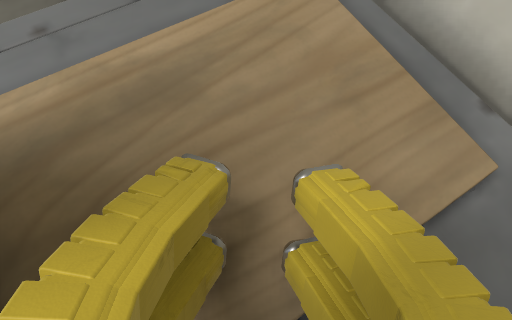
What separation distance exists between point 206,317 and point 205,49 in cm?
14.6

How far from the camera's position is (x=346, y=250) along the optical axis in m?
0.11

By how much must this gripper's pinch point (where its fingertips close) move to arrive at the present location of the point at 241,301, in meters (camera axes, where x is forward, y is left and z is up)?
(0.025, 0.007, -0.037)

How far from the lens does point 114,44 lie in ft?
0.84

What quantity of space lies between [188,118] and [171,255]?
0.12 metres

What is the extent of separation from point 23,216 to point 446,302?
0.17 metres

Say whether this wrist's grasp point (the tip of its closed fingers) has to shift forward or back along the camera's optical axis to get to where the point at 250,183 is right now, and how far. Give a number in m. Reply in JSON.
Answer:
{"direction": "forward", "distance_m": 0.051}

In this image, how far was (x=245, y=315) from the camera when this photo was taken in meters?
0.17

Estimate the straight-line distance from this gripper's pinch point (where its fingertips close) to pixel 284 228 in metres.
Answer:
0.04

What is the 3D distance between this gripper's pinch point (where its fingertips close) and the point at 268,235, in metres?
0.04

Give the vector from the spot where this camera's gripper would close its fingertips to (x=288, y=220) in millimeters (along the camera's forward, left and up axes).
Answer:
(43, -14, -6)

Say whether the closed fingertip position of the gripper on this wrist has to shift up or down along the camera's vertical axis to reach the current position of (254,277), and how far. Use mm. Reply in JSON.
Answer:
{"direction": "down", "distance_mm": 29}

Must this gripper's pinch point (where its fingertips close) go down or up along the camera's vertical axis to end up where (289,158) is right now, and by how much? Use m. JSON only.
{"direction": "up", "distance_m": 0.023}

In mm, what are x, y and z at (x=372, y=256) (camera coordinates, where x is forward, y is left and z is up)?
(98, -28, -23)

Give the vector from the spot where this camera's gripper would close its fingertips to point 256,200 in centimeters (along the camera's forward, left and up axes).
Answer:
(4.7, 0.0, 0.3)

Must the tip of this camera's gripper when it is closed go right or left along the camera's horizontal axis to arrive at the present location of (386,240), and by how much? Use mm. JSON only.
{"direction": "right", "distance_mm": 32}

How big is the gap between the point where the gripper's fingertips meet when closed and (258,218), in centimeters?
4.3

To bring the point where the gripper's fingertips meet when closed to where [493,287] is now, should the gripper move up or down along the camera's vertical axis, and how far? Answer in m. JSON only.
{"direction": "down", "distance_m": 0.040}

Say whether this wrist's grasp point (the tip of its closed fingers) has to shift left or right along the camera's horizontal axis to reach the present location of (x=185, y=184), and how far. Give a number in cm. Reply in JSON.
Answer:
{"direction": "left", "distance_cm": 2.1}

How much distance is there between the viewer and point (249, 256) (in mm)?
179
